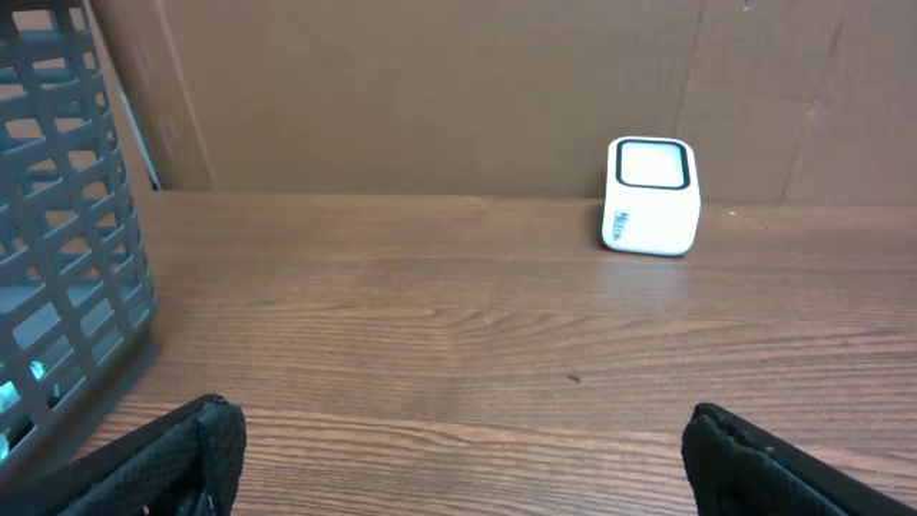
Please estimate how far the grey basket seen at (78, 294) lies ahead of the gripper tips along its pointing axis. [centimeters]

approximately 17.1 centimeters

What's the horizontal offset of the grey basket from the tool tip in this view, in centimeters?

left 23.3 centimeters

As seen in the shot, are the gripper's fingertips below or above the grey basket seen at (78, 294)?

below

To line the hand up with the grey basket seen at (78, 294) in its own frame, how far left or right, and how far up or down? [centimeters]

left 23.3 centimeters / down 7.1 centimeters

